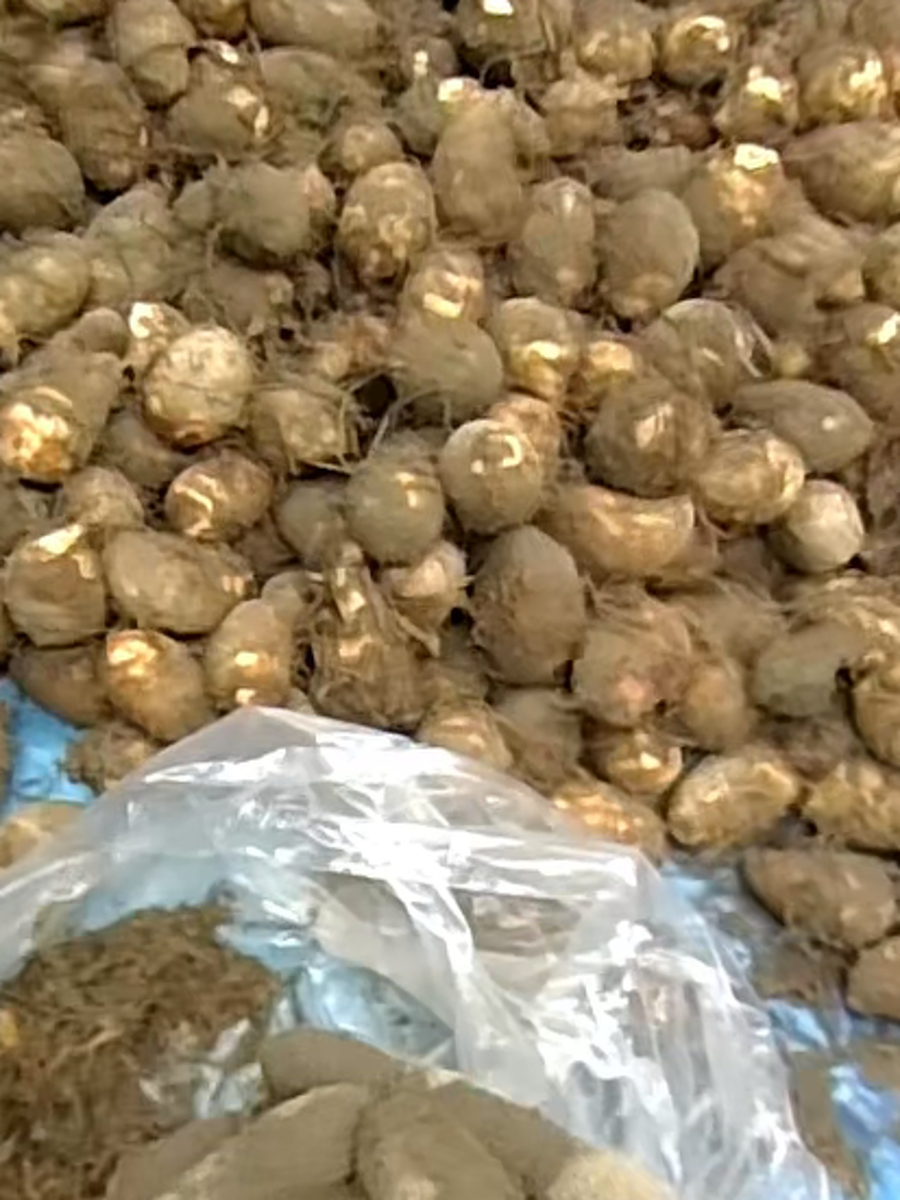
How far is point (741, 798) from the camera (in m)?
0.47
